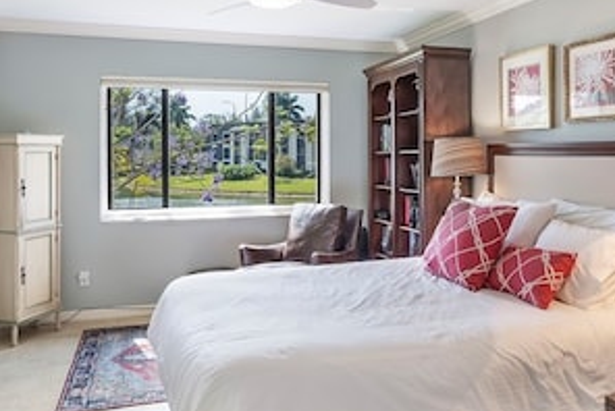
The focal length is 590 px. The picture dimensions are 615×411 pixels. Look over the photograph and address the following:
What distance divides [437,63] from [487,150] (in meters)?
0.76

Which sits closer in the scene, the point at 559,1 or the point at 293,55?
the point at 559,1

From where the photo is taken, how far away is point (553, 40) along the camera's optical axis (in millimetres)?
3517

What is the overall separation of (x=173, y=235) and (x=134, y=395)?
6.32 ft

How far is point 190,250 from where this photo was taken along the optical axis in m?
5.39

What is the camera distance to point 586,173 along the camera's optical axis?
3.23 meters

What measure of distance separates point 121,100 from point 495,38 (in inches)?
127

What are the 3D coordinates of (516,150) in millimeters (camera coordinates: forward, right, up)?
(3859, 1390, 374)

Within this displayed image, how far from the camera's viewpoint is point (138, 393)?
3.66 meters

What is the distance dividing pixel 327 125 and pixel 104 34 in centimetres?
214

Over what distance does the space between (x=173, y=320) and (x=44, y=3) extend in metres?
2.81

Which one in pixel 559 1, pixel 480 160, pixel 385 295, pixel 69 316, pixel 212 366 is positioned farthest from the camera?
pixel 69 316

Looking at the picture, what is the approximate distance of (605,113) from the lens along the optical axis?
3.11 meters

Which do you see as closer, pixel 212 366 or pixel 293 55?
pixel 212 366

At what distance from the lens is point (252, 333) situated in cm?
227

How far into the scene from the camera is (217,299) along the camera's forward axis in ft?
9.13

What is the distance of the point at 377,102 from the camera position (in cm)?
536

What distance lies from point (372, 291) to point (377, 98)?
2831 mm

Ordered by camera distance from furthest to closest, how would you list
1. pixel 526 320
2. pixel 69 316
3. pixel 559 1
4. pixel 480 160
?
pixel 69 316
pixel 480 160
pixel 559 1
pixel 526 320

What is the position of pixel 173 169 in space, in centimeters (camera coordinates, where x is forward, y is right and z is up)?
(551, -123, 35)

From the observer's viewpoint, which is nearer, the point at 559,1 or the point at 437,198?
the point at 559,1

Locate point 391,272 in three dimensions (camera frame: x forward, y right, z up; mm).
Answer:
(3300, 471, -361)

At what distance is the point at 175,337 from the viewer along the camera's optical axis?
2.50 meters
